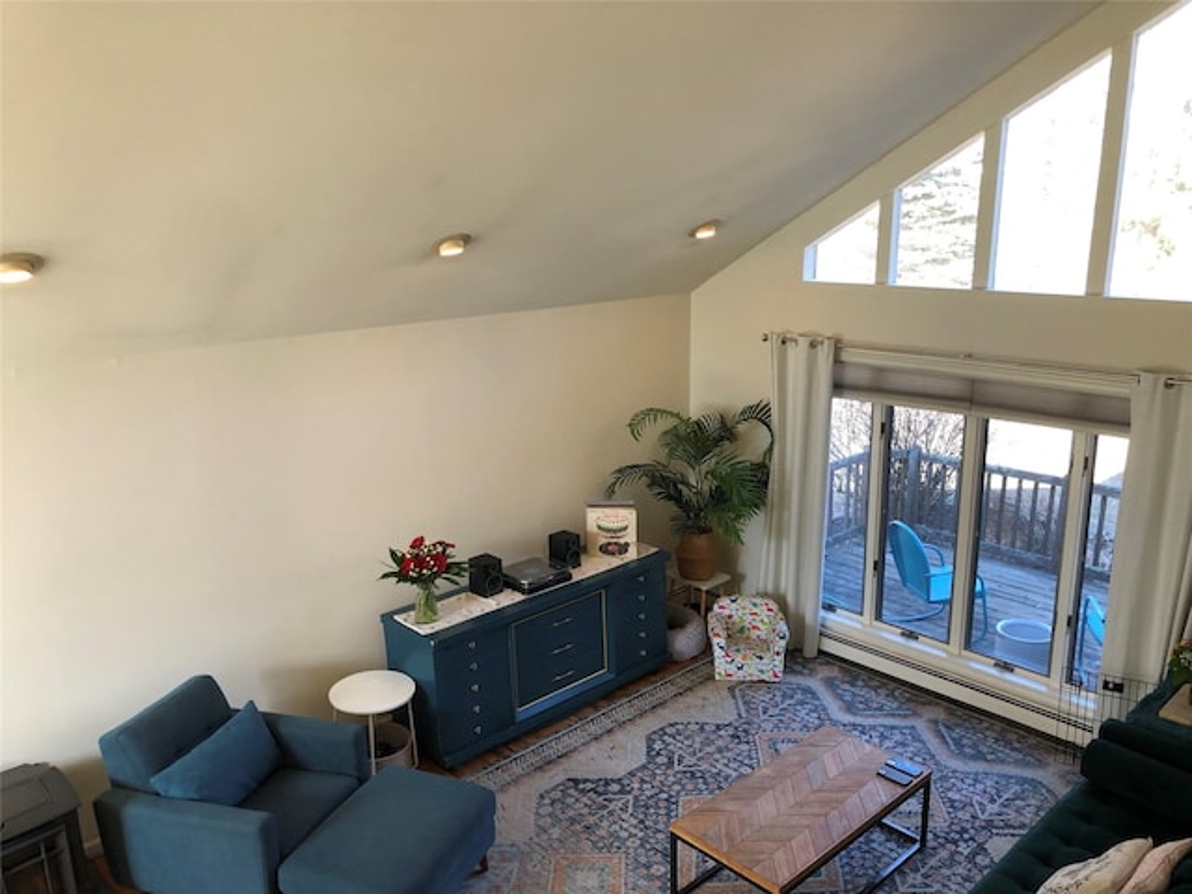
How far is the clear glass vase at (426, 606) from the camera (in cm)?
489.1
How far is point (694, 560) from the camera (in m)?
6.24
